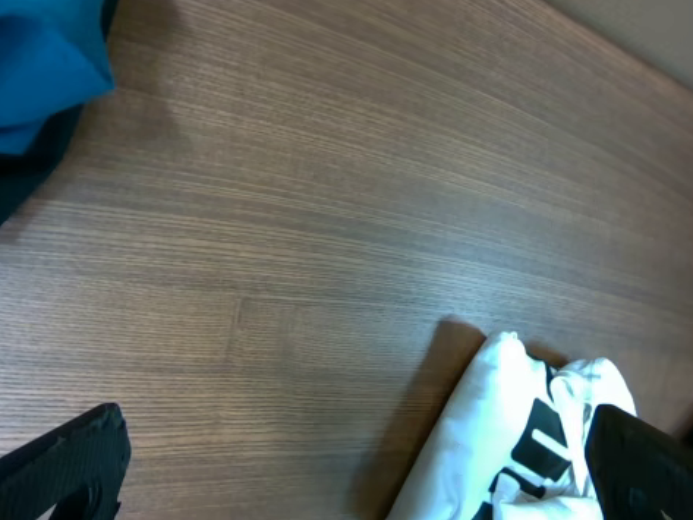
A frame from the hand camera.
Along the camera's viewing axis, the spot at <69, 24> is 18.5 centimeters out.
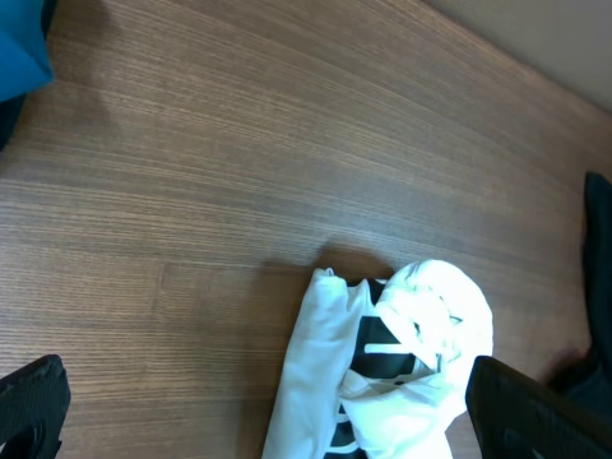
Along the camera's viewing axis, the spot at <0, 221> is 23.7 centimeters out.
